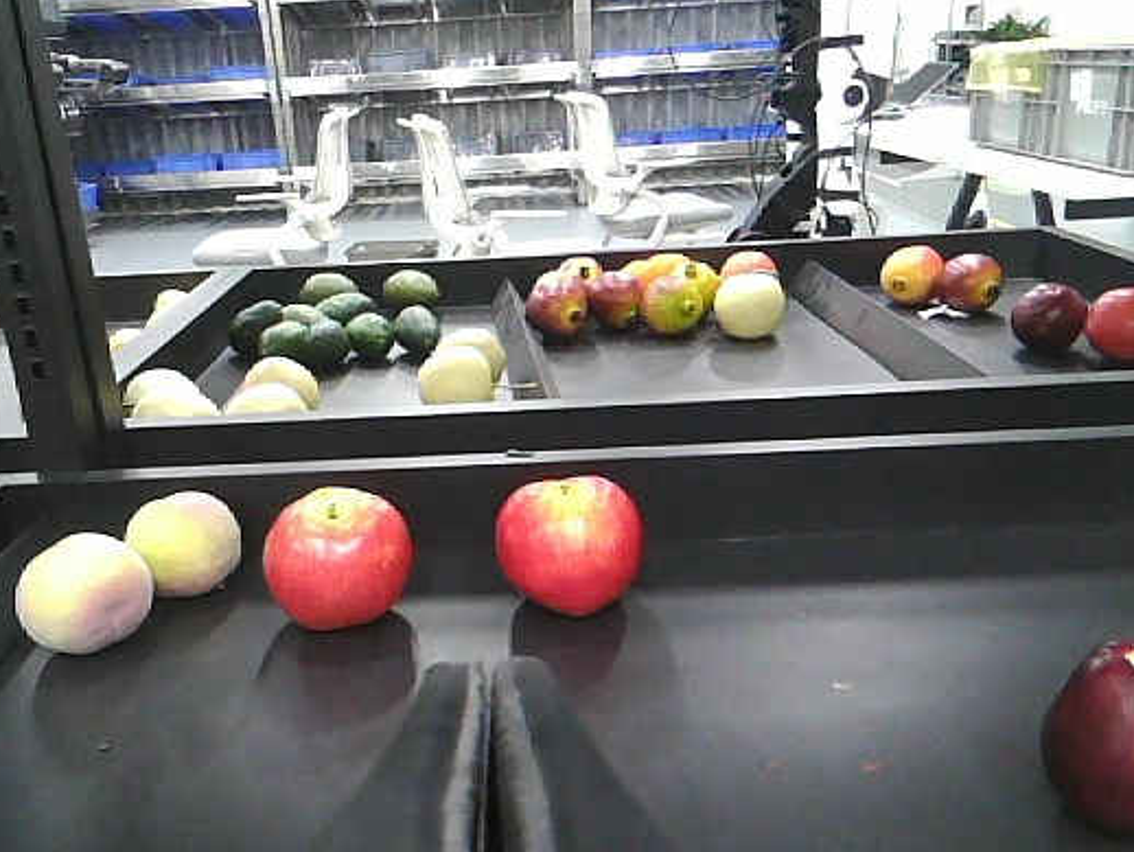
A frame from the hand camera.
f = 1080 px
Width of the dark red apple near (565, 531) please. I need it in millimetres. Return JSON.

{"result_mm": 97}

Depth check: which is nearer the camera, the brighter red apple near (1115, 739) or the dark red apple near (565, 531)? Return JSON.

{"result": "brighter red apple"}

